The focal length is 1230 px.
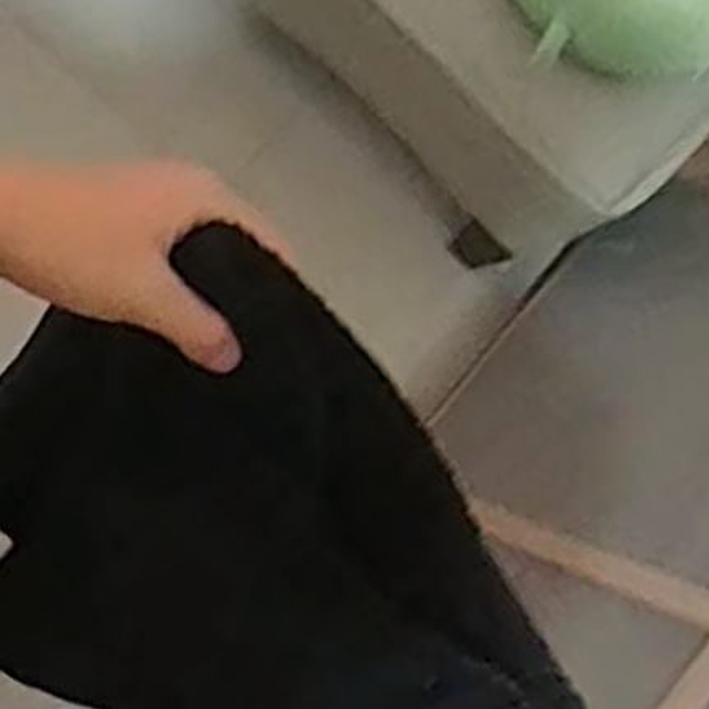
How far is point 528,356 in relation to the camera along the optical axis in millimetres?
1452

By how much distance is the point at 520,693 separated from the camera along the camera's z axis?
1.447 feet

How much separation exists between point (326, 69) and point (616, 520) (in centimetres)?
64.2

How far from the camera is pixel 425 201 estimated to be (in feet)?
5.094

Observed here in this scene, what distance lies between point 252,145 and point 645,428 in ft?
1.927

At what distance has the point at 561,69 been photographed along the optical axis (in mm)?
1230

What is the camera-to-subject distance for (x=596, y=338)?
1420 millimetres

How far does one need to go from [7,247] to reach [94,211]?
0.033 metres

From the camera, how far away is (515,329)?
148.5cm

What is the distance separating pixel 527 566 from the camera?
3.781 ft

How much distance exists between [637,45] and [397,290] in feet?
1.486

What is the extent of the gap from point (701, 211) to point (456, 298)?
0.288 metres

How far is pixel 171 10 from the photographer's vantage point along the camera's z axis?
1.492 m

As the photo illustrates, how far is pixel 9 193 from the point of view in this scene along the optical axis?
1.375 feet

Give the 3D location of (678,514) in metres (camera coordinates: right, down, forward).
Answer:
(0.300, 0.153, 1.216)

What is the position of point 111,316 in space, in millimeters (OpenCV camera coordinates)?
(-89, -14, 441)

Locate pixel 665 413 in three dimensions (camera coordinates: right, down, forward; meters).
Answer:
(0.308, 0.063, 1.311)
